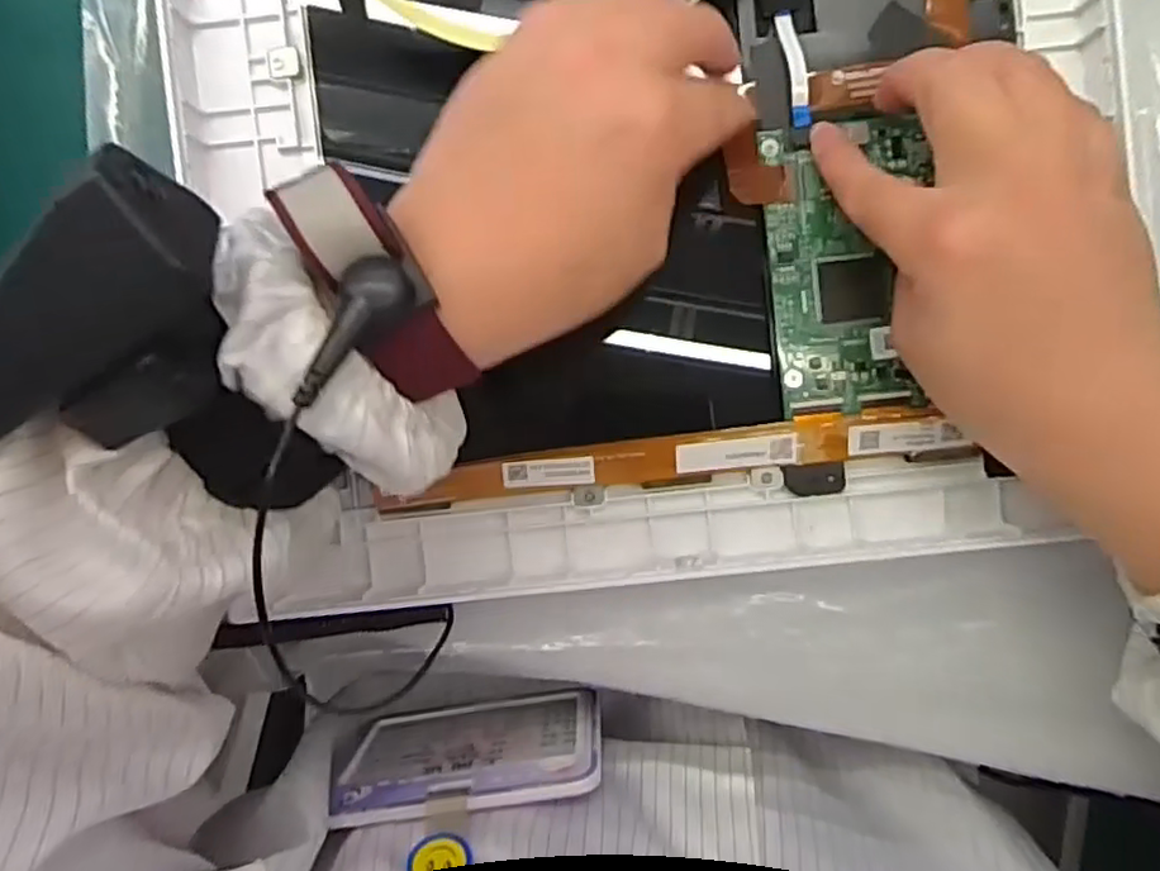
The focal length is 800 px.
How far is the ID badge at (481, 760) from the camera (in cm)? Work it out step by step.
Opposite edges: (331, 778), (600, 739)
Actual span: about 9.9 cm
Span in the image = sqrt((600 - 331)^2 + (778 - 739)^2) = 272 px
Distance = focal length * actual span / span in the image = 800 * 9.9 / 272 = 29.1 cm
